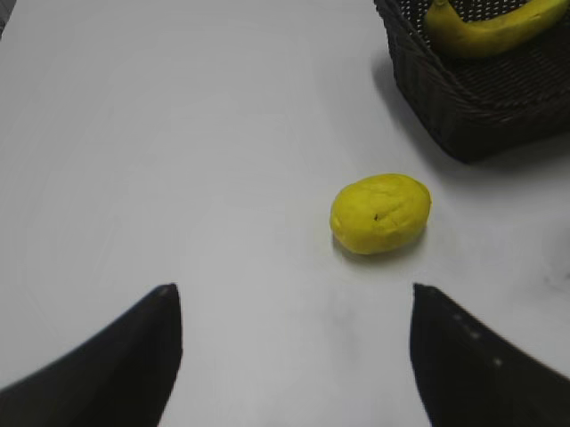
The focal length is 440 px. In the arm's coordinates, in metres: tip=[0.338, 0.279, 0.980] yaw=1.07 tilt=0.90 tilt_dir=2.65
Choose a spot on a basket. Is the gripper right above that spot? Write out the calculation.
Basket: at (472, 107)
Going straight down, the gripper lands at: (293, 410)
Gap right in the image ≈ 0.134 m
Gap up in the image ≈ 0.197 m
Image right, in the arm's axes = (cos(yaw), sin(yaw)) = (cos(1.07), sin(1.07)) = (0.480, 0.877)
Image up, in the arm's axes = (-sin(yaw), cos(yaw)) = (-0.877, 0.480)
Move = gap right × image right + gap up × image up = 0.134 × (0.480, 0.877) + 0.197 × (-0.877, 0.480) = (-0.108, 0.212) m
Target = tip + move = (0.338, 0.279) + (-0.108, 0.212) = (0.230, 0.491) m
Distance to move = √((-0.108)² + 0.212²) = 0.238 m
Lined up (within 0.02 m)? 0.238 ≥ 0.02, so no
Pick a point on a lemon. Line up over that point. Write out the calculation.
Lemon: at (380, 213)
Going straight down, the gripper lands at: (293, 410)
Gap right in the image ≈ 0.066 m
Gap up in the image ≈ 0.131 m
Image right, in the arm's axes = (cos(yaw), sin(yaw)) = (cos(1.07), sin(1.07)) = (0.480, 0.877)
Image up, in the arm's axes = (-sin(yaw), cos(yaw)) = (-0.877, 0.480)
Move = gap right × image right + gap up × image up = 0.066 × (0.480, 0.877) + 0.131 × (-0.877, 0.480) = (-0.083, 0.121) m
Target = tip + move = (0.338, 0.279) + (-0.083, 0.121) = (0.255, 0.400) m
Distance to move = √((-0.083)² + 0.121²) = 0.147 m
Lined up to begin with (within 0.02 m)? 0.147 ≥ 0.02, so no
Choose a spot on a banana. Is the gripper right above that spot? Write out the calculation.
Banana: at (490, 30)
Going straight down, the gripper lands at: (293, 410)
Gap right in the image ≈ 0.196 m
Gap up in the image ≈ 0.343 m
Image right, in the arm's axes = (cos(yaw), sin(yaw)) = (cos(1.07), sin(1.07)) = (0.480, 0.877)
Image up, in the arm's axes = (-sin(yaw), cos(yaw)) = (-0.877, 0.480)
Move = gap right × image right + gap up × image up = 0.196 × (0.480, 0.877) + 0.343 × (-0.877, 0.480) = (-0.207, 0.337) m
Target = tip + move = (0.338, 0.279) + (-0.207, 0.337) = (0.131, 0.616) m
Distance to move = √((-0.207)² + 0.337²) = 0.395 m
Lined up (within 0.02 m)? 0.395 ≥ 0.02, so no
